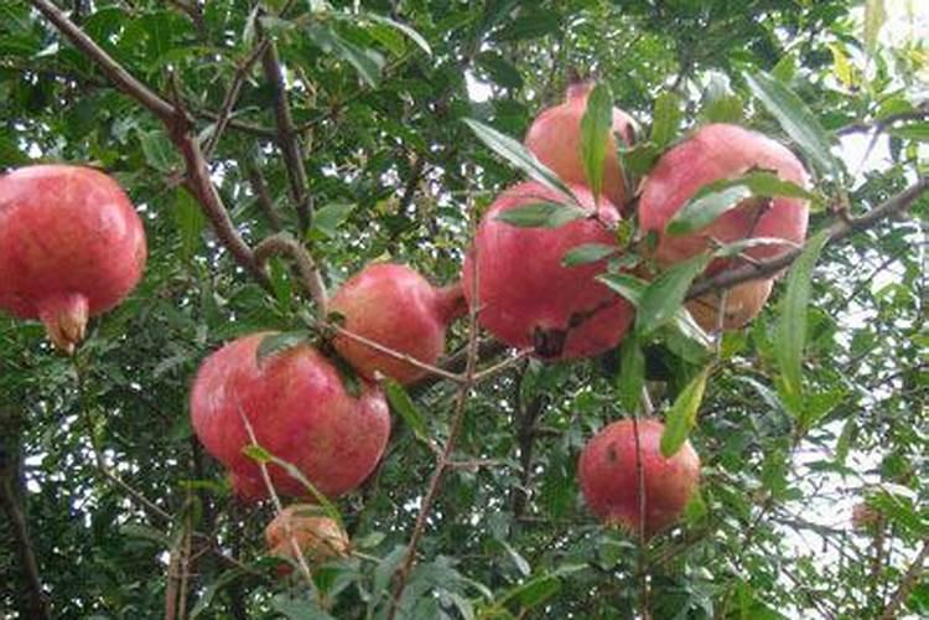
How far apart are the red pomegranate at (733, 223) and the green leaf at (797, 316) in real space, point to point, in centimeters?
8.8 cm
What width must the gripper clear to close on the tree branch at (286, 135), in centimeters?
1.0 cm
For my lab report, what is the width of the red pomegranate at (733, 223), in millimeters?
86 mm
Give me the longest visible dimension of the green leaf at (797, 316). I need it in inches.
2.7 in
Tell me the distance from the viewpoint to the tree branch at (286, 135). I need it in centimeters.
102.3 cm
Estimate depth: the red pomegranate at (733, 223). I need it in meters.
0.767 m
